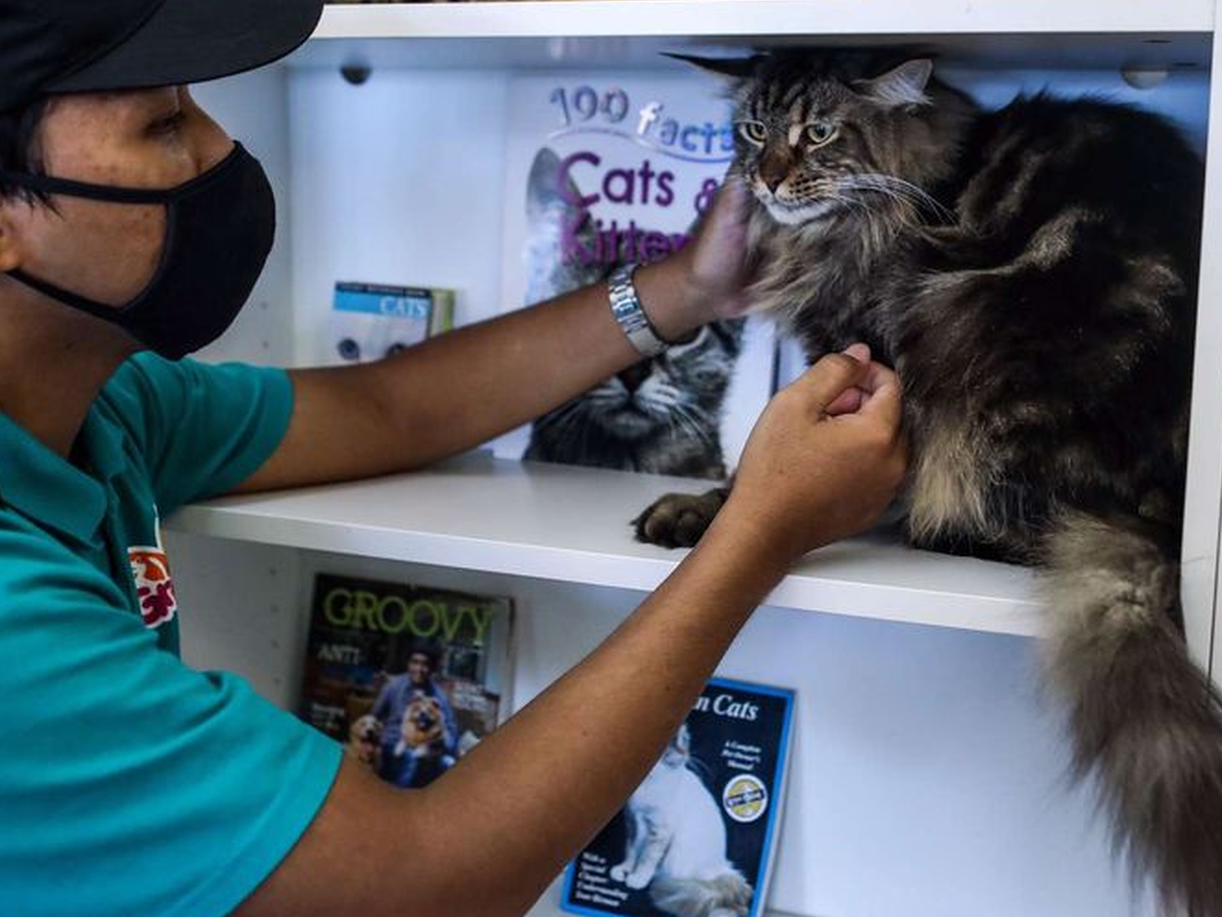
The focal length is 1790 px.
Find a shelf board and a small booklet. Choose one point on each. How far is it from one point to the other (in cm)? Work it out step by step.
Shelf board: at (766, 24), depth ≈ 96.1 cm
Small booklet: at (697, 825), depth ≈ 130.8 cm
Offset across the image ≈ 51.2 cm
Depth offset = 130.8 − 96.1 = 34.7 cm
Distance = √(offset across the image² + depth offset²) = √(51.2² + 34.7²) = 61.9 cm
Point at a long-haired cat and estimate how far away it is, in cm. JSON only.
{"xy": [1036, 418], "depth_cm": 102.8}
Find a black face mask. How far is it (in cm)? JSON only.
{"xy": [189, 254], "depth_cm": 92.9}
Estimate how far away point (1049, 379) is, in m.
1.032
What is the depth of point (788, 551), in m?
0.982
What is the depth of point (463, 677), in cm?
137.2
